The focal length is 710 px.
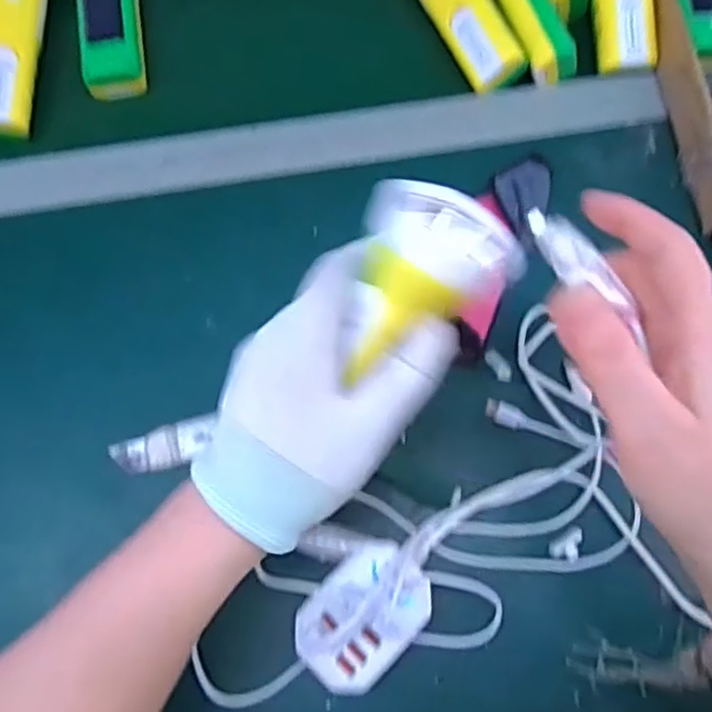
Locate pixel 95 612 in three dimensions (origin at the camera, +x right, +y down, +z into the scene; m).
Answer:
(-0.106, 0.103, 0.307)

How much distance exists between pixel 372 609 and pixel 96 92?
1.347 ft

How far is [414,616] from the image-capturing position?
395 mm

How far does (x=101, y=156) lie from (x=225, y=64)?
123 millimetres

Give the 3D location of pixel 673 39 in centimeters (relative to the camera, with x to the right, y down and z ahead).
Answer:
(22.7, -22.6, 47.8)

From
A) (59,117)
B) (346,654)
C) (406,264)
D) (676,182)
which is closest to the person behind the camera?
(406,264)

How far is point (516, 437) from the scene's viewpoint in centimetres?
46.1

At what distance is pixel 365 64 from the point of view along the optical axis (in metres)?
0.575

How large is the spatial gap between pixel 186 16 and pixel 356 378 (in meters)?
0.405

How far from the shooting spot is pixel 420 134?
0.506 m

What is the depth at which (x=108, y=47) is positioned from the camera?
0.513m

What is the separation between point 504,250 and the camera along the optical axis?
0.296 metres

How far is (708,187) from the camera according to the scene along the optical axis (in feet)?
1.470

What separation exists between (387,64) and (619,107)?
19.4 cm

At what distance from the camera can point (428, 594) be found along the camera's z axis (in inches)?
15.67

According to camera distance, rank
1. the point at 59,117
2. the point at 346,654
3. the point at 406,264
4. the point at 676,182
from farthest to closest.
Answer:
the point at 59,117 > the point at 676,182 > the point at 346,654 > the point at 406,264

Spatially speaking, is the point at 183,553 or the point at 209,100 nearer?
the point at 183,553

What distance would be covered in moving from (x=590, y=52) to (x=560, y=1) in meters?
0.044

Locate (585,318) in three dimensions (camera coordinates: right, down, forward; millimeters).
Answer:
(84, -14, 254)

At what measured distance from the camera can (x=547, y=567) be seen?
0.421m

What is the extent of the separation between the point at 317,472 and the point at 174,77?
38.6 cm

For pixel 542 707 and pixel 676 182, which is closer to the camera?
pixel 542 707

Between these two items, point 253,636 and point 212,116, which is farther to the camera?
point 212,116
